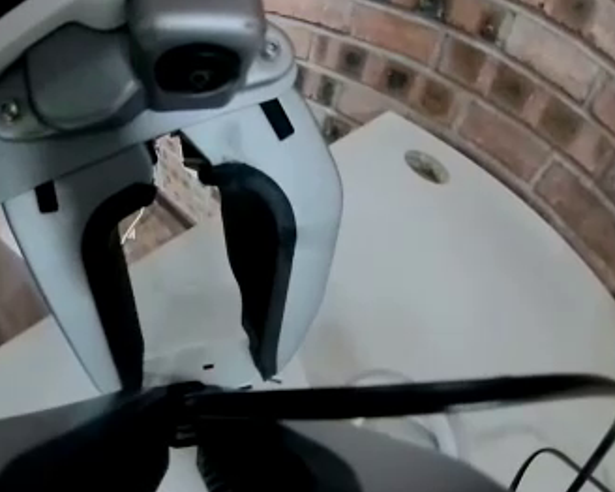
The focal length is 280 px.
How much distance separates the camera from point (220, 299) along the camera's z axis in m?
0.18

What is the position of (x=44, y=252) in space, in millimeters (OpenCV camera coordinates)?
(-90, 2, 70)

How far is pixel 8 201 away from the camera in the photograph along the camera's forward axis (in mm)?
60

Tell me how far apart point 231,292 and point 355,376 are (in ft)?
0.31

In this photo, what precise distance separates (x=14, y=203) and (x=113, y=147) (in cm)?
4.3

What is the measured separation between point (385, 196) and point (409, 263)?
2.99 inches

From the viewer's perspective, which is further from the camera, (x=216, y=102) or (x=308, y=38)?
(x=308, y=38)

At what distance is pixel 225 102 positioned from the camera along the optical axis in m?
0.08

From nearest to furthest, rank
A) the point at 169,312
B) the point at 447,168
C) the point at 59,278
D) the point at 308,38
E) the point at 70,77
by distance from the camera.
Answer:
1. the point at 70,77
2. the point at 59,278
3. the point at 169,312
4. the point at 447,168
5. the point at 308,38

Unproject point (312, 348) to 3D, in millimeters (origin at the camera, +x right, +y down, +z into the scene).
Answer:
(5, 63, 178)

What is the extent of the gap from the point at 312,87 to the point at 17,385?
1.803 feet

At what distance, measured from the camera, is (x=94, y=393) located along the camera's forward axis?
116mm

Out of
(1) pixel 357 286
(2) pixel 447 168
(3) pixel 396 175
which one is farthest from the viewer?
(2) pixel 447 168

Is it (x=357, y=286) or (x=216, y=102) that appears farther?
(x=357, y=286)

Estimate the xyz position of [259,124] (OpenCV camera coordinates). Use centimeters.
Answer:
(-1.5, -4.4, 9.9)

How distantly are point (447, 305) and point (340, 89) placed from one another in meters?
0.37

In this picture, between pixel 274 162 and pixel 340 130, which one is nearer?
pixel 274 162

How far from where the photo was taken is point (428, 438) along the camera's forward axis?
6.42 inches

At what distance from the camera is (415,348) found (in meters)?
0.20

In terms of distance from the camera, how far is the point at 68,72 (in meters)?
0.05

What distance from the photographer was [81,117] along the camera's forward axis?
0.183 ft

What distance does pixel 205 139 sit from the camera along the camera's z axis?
9.1cm

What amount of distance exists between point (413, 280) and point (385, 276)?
0.03m
